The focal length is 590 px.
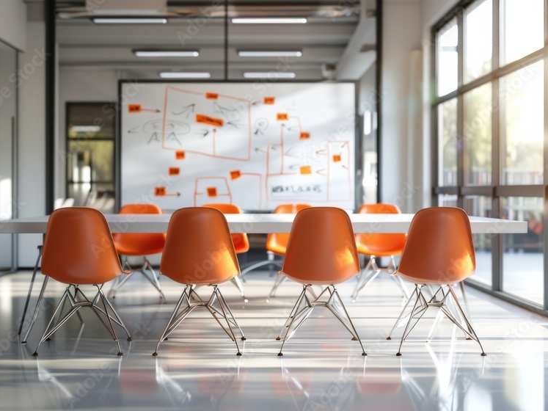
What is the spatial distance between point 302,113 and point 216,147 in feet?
3.59

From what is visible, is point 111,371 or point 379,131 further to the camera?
point 379,131

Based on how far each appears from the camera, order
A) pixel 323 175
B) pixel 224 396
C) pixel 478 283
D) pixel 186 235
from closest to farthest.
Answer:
pixel 224 396
pixel 186 235
pixel 478 283
pixel 323 175

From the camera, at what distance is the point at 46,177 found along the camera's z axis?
7.26 metres

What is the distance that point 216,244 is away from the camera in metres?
3.56

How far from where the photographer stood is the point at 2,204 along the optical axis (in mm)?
6871

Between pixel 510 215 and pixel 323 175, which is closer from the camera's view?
pixel 510 215

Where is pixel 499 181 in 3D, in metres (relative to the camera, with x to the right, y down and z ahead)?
(2.05, -0.22, 5.35)

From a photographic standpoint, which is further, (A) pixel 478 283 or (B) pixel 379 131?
(B) pixel 379 131

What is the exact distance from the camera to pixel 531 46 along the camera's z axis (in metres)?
4.75

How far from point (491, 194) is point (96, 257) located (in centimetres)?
356

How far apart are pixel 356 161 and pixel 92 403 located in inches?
194

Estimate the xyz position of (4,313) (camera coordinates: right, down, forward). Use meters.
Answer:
(-2.08, 0.83, 4.66)

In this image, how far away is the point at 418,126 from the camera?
7101 millimetres

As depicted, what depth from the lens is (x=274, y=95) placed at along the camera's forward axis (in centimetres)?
703

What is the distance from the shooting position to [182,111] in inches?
275

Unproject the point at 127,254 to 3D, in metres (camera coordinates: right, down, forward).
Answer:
(-1.27, 0.42, 5.20)

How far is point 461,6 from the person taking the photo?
19.8ft

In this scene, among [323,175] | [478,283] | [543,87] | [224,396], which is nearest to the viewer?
[224,396]

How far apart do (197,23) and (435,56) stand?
2.85 metres

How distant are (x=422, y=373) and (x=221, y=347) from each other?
1.24 meters

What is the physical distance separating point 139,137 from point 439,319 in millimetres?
4179

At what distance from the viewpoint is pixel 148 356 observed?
345cm
